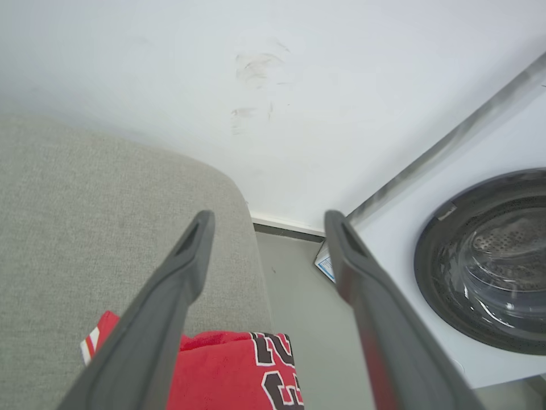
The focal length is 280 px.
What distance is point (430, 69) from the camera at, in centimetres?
The depth is 55.8 centimetres.

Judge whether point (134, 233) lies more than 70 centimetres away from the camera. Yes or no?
no

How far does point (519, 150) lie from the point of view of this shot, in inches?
20.3 inches.

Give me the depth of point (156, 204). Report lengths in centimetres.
About 34.0 centimetres from the camera.

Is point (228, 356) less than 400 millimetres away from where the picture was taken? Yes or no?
yes

